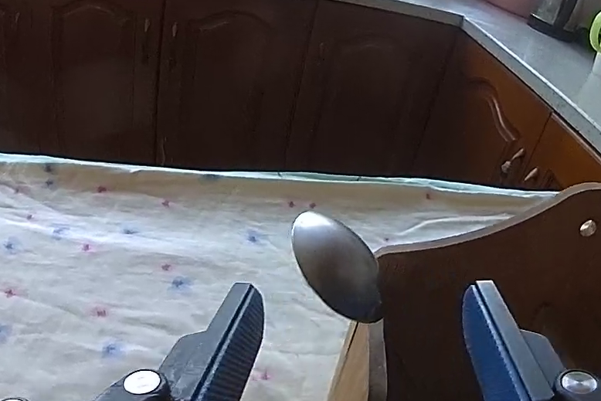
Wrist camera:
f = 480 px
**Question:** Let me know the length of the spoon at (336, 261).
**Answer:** 36 millimetres.

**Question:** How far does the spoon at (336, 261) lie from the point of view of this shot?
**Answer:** 121 millimetres.

